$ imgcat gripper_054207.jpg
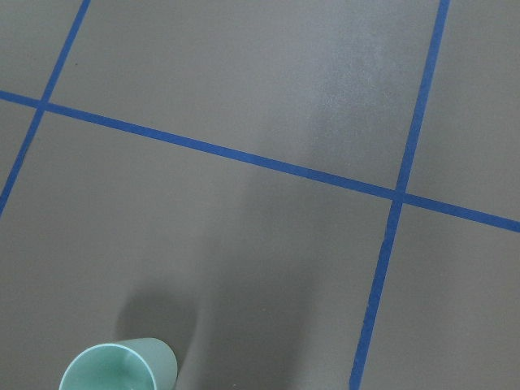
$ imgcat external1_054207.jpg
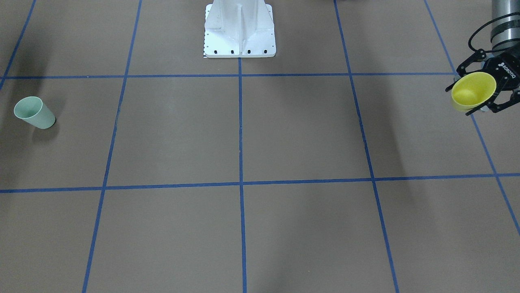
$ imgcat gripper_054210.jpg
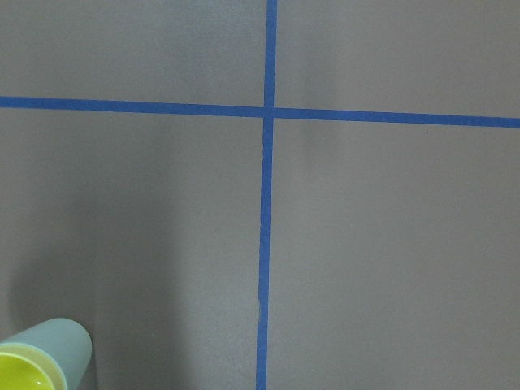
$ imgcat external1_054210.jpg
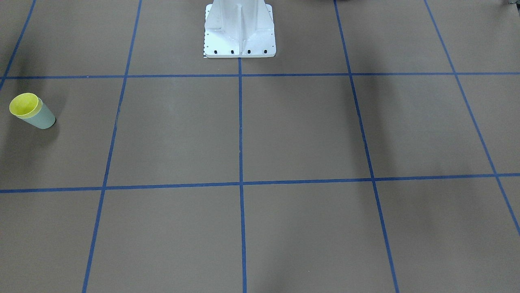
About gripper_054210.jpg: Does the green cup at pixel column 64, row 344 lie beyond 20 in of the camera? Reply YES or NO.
NO
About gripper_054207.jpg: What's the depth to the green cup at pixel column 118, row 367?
About 14.0 in
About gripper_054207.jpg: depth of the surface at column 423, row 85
About 15.2 in
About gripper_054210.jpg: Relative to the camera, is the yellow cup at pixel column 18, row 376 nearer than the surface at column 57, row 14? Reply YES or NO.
YES
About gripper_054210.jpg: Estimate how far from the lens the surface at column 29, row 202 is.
About 13.5 in
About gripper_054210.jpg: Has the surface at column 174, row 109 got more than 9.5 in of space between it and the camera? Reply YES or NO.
YES
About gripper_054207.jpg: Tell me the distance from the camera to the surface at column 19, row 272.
About 15.4 in
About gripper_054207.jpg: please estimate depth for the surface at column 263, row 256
About 14.6 in
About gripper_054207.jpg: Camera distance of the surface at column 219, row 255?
About 14.8 in
